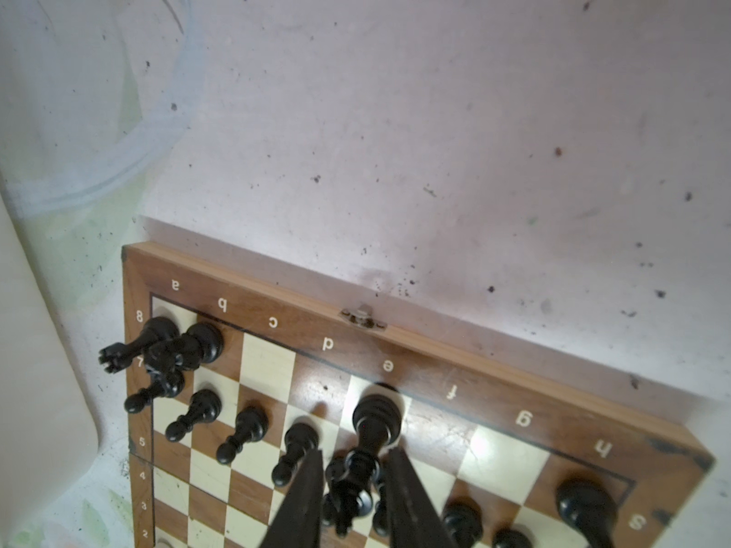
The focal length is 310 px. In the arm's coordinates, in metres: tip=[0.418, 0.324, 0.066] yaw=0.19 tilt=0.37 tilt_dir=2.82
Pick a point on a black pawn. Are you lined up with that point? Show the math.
Black pawn: at (300, 436)
Where the gripper would land: (355, 453)
Gap right in the picture ≈ -0.033 m
Gap up in the picture ≈ -0.021 m (as if seen from straight overhead; perspective puts the point's pixel above the landing spot)
Picture right, in the arm's axes = (cos(yaw), sin(yaw)) = (cos(0.19), sin(0.19)) = (0.982, 0.189)
Picture up, in the arm's axes = (-sin(yaw), cos(yaw)) = (-0.189, 0.982)
Move = gap right × picture right + gap up × picture up = -0.033 × (0.982, 0.189) + (-0.021) × (-0.189, 0.982) = (-0.028, -0.027) m
Goal = tip + move = (0.418, 0.324) + (-0.028, -0.027) = (0.390, 0.297) m
Distance to move = √((-0.028)² + (-0.027)²) = 0.039 m
Lined up (within 0.02 m)? 0.039 ≥ 0.02, so no
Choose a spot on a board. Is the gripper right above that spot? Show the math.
Board: at (501, 432)
Where the gripper would land: (355, 453)
Gap right in the picture ≈ 0.047 m
Gap up in the picture ≈ -0.004 m
Picture right, in the arm's axes = (cos(yaw), sin(yaw)) = (cos(0.19), sin(0.19)) = (0.982, 0.189)
Picture up, in the arm's axes = (-sin(yaw), cos(yaw)) = (-0.189, 0.982)
Move = gap right × picture right + gap up × picture up = 0.047 × (0.982, 0.189) + (-0.004) × (-0.189, 0.982) = (0.047, 0.005) m
Goal = tip + move = (0.418, 0.324) + (0.047, 0.005) = (0.465, 0.329) m
Distance to move = √(0.047² + 0.005²) = 0.047 m
Lined up (within 0.02 m)? 0.047 ≥ 0.02, so no
